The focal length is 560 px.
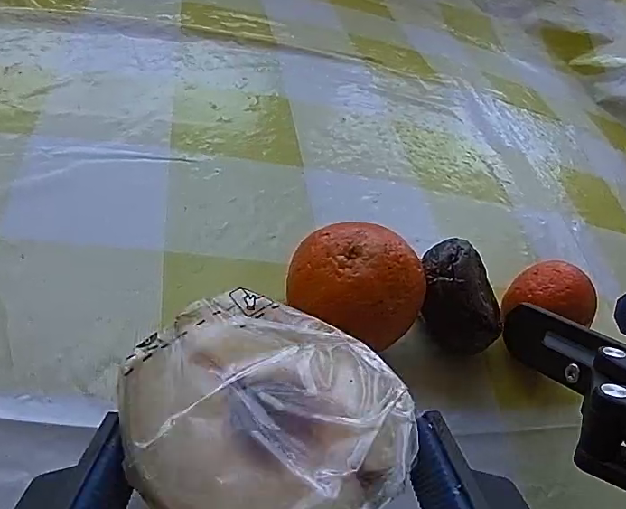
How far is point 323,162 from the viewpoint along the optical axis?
0.800ft

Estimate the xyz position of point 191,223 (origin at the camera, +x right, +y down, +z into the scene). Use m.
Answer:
(-0.042, -0.011, 0.193)

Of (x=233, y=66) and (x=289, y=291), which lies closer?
(x=289, y=291)

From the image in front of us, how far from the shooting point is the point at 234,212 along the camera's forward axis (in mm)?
204

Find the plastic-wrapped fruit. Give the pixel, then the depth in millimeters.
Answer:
(263, 441), 103 millimeters

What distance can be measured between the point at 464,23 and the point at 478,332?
378 mm

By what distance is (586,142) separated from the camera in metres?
0.38

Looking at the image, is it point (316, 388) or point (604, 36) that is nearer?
point (316, 388)

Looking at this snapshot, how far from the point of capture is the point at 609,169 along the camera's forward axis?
1.196 ft

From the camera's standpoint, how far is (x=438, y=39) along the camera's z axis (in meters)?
0.42

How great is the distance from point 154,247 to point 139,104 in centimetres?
8.6

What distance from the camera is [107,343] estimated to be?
151 mm

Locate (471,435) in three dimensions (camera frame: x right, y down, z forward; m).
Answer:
(0.053, 0.058, 0.170)

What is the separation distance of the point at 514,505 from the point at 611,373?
63 mm

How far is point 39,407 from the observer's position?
0.429ft

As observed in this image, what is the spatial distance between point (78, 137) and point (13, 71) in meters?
0.06

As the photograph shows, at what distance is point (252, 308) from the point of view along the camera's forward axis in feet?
0.42

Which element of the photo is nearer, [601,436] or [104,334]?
[601,436]
